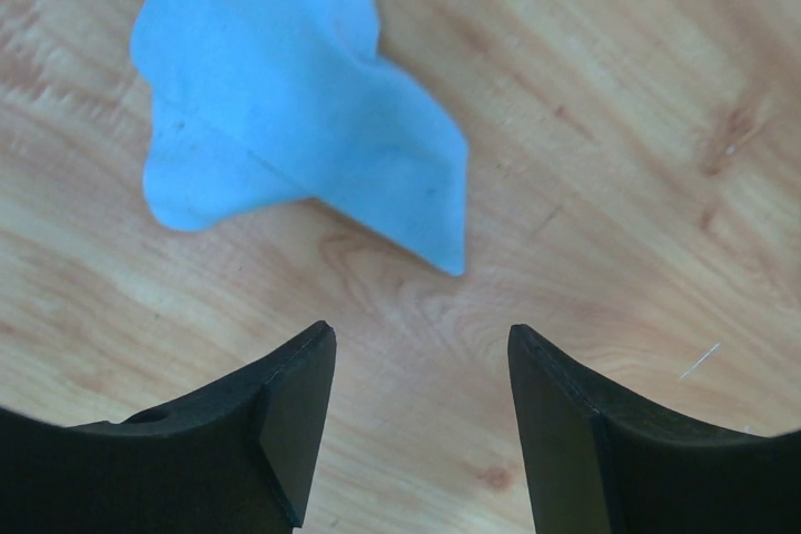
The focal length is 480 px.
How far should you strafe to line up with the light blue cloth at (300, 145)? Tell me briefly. Roughly 0.038 metres left.
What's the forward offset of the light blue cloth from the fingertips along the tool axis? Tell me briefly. About 0.042 metres along the axis.
